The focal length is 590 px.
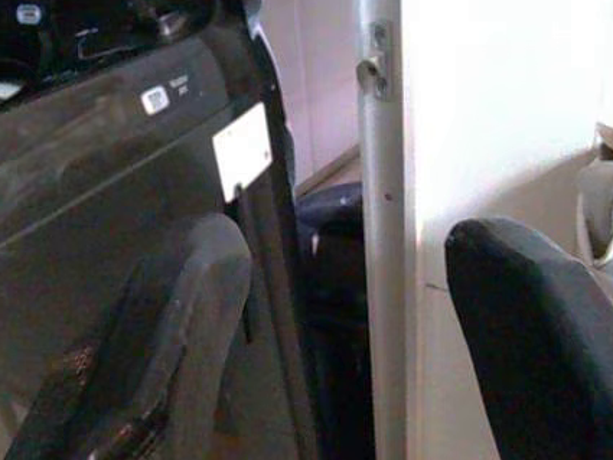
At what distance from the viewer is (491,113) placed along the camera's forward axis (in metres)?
0.426

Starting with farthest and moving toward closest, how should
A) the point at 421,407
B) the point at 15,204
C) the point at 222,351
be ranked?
the point at 421,407 > the point at 15,204 > the point at 222,351

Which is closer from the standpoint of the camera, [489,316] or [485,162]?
[489,316]

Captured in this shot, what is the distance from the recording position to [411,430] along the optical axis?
0.648 meters

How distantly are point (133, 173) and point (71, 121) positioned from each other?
0.167 feet

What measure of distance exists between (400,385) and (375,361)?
3.7 cm

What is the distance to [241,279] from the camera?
9.9cm

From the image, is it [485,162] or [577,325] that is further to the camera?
[485,162]

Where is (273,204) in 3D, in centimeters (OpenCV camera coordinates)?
(-2.6, -2.0, 45.6)

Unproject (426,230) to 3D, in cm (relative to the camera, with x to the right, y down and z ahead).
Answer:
(10.5, 0.0, 51.2)

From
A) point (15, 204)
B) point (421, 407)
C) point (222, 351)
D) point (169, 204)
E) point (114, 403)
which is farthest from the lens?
point (421, 407)

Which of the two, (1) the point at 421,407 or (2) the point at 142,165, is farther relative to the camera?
(1) the point at 421,407

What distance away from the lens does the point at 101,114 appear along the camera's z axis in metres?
0.312

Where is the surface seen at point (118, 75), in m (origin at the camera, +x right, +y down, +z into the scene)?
(-0.105, -0.086, 0.319)

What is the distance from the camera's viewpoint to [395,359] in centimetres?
61.1

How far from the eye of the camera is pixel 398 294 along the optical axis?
0.562 metres

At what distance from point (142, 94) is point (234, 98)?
8.1cm

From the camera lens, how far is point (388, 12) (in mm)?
419

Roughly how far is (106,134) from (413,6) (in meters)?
0.235

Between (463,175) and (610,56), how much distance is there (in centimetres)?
14.1

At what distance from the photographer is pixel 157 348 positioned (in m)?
0.066

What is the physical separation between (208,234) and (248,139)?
336 mm

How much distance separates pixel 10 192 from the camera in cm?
27.8
